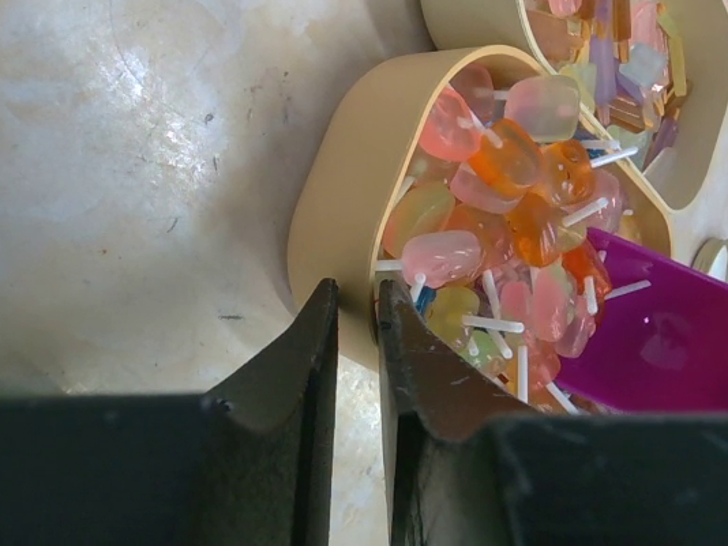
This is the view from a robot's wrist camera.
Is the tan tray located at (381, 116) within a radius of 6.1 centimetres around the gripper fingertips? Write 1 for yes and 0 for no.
1

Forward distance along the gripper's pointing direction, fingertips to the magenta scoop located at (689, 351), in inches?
0.9 inches.

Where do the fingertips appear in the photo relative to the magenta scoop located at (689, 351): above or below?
Above.

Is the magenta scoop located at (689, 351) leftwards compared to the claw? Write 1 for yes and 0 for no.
0

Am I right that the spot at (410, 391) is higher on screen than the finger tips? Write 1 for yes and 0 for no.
0.

